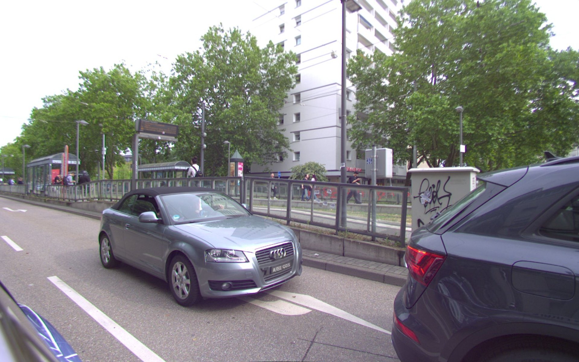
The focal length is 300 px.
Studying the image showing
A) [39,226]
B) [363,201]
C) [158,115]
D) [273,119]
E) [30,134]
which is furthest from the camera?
[30,134]

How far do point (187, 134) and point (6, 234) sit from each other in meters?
28.1

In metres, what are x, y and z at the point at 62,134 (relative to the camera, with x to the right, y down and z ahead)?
(-39.10, -7.81, 52.83)

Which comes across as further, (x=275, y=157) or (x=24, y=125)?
(x=24, y=125)

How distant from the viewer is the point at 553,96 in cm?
2676

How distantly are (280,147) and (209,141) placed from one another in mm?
10350

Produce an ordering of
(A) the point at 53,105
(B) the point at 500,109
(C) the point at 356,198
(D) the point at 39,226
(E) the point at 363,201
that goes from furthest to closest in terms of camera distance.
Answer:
(A) the point at 53,105 → (B) the point at 500,109 → (E) the point at 363,201 → (C) the point at 356,198 → (D) the point at 39,226

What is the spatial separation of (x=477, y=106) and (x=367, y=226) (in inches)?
989

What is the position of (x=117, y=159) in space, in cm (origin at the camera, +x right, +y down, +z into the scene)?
(-3712, -443, 6657)

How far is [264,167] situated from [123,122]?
21.0 meters

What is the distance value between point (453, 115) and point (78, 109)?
46311 mm

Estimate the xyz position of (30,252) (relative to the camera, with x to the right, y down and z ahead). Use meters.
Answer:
(-5.60, 1.55, 6.60)

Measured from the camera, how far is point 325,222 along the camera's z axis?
6.17 metres

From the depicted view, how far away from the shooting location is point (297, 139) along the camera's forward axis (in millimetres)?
44653

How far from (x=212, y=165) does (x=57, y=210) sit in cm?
3316

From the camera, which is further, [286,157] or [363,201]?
[286,157]

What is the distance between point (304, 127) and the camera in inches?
1682

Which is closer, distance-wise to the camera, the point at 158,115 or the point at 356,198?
the point at 356,198

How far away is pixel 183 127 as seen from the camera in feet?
117

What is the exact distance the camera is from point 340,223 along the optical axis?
6.61 m

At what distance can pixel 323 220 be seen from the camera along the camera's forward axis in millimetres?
6852

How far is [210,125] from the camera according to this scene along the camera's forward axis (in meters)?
47.0

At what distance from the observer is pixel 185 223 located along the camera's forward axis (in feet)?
18.9
